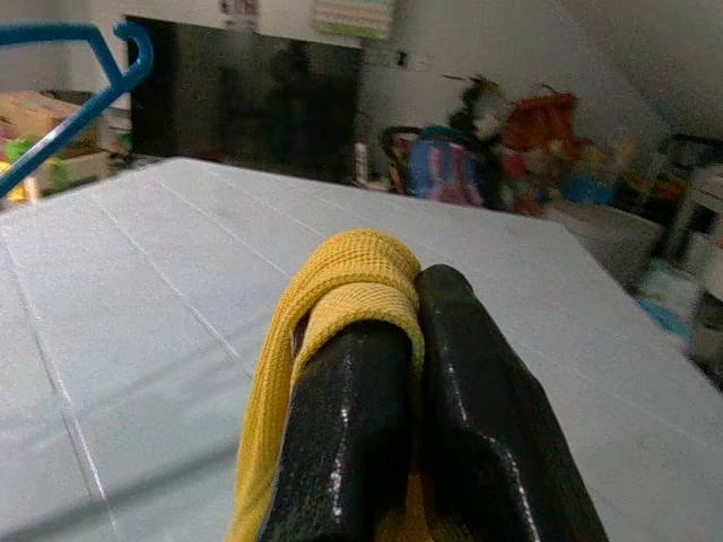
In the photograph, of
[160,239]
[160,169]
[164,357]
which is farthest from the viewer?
[160,169]

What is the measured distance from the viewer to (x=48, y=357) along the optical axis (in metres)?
0.312

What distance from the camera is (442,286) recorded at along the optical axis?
0.265ft

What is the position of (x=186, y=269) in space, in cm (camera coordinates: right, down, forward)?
(-17.6, 0.3, 46.4)

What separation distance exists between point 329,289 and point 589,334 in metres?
0.444

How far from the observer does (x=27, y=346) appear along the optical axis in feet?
1.051

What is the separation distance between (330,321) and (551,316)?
0.459 m

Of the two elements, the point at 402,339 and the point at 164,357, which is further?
the point at 164,357

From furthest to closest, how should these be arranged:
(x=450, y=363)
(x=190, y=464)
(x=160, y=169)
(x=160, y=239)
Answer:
(x=160, y=169) → (x=160, y=239) → (x=190, y=464) → (x=450, y=363)

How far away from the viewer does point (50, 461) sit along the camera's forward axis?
0.238 meters

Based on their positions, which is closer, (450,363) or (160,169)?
(450,363)

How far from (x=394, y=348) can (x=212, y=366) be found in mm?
291

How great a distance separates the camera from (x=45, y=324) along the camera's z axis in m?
0.346

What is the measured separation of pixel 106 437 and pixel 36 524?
5.2 centimetres

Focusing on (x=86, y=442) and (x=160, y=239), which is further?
(x=160, y=239)

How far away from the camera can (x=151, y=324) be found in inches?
14.34

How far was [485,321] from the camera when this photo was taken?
0.071 metres

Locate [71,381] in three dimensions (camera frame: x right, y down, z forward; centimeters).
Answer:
(-18.6, 7.4, 29.4)

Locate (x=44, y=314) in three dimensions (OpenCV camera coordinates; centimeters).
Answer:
(-24.7, 3.8, 35.8)

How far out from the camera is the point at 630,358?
1.376ft

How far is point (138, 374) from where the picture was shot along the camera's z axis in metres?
0.308

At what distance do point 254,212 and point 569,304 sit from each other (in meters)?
0.429

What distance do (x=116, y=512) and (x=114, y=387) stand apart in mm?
95
